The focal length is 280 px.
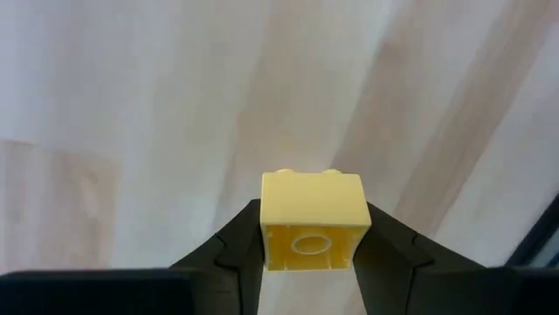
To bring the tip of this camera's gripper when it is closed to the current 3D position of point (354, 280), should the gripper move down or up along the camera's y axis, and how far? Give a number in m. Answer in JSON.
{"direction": "down", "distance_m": 0.053}

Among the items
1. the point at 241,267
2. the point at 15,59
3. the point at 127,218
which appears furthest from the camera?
the point at 127,218

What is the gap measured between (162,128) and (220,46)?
4.1 centimetres

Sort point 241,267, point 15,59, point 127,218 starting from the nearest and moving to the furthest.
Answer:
point 241,267 < point 15,59 < point 127,218

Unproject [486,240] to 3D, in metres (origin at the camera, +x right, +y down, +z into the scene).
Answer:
(0.125, 0.049, 0.171)

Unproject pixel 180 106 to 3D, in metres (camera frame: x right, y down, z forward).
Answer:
(-0.041, -0.022, 0.113)

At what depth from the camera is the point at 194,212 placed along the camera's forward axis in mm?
134

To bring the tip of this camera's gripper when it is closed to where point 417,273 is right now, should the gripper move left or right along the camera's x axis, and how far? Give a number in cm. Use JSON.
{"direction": "right", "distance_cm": 1.8}

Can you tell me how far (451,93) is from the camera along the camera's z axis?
12.9 centimetres

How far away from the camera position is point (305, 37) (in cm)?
11.0

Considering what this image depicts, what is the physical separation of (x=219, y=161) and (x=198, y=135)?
0.015 meters

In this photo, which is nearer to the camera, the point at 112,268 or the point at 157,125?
the point at 157,125

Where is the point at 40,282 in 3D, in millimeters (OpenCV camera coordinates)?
(-30, 15, 35)

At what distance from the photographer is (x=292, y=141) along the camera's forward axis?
12.7cm

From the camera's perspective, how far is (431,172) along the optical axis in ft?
0.476

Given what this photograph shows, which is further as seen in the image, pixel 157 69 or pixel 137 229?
pixel 137 229

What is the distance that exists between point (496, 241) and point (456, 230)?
34mm

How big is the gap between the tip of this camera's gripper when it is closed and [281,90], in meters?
0.049

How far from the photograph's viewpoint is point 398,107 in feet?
0.419

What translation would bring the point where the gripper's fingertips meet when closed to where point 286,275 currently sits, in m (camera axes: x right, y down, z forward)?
(-0.008, 0.045, 0.049)

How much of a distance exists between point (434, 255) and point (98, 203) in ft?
0.432

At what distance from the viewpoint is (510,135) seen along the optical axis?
14.3 centimetres

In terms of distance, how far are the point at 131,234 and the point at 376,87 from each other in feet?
0.430

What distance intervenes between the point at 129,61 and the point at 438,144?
0.141 meters

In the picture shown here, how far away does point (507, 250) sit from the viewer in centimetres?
17.9

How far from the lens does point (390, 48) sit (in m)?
0.117

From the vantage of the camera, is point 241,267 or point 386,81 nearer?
point 241,267
